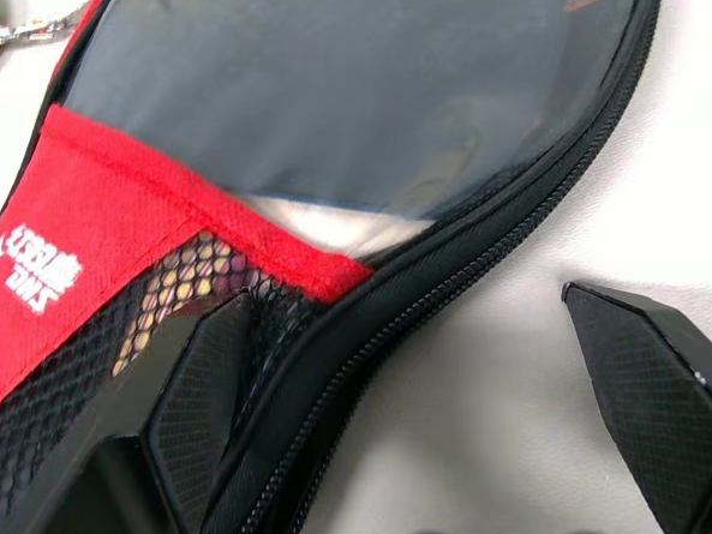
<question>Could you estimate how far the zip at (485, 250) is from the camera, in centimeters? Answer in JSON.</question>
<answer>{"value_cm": 9.4}</answer>
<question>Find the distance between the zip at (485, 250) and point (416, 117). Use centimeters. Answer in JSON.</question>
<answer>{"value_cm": 3.6}</answer>
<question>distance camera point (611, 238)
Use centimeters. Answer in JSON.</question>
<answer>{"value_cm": 10.7}</answer>
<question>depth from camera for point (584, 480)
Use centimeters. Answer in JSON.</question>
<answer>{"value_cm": 9.3}</answer>
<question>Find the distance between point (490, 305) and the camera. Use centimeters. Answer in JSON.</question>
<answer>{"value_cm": 10.9}</answer>
